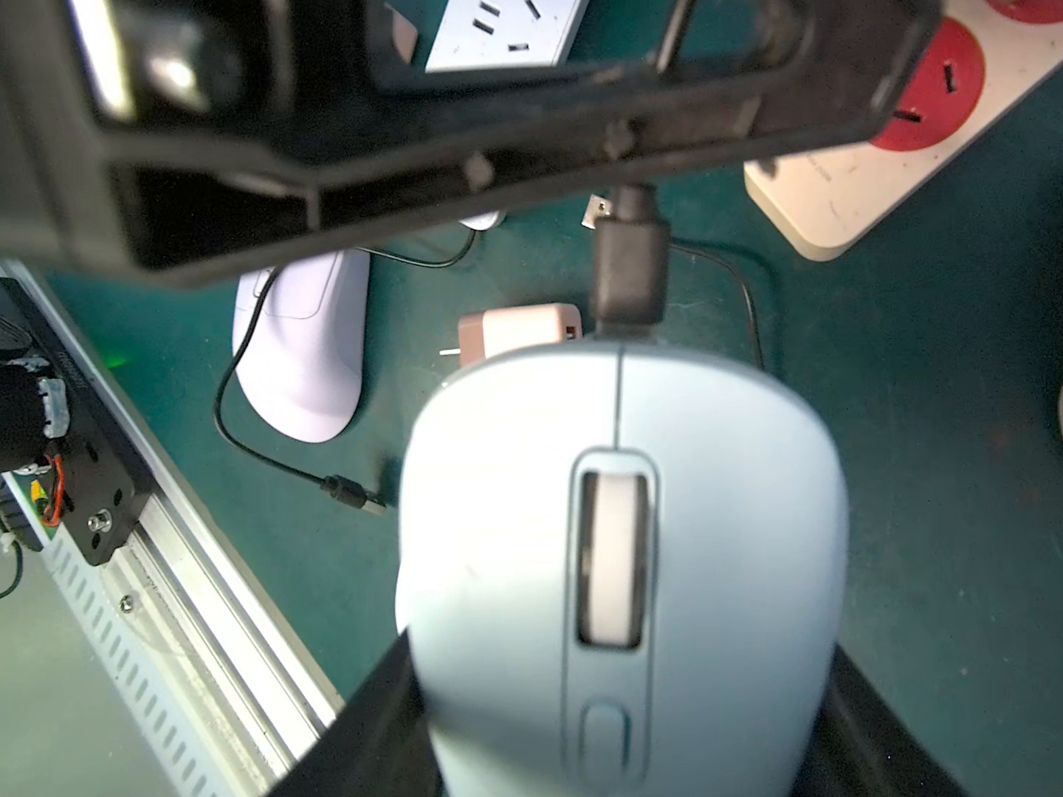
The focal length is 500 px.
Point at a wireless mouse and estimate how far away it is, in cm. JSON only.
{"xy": [624, 496], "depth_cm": 6.2}
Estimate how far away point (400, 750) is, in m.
0.074
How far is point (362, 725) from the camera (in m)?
0.070
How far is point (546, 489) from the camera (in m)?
0.063
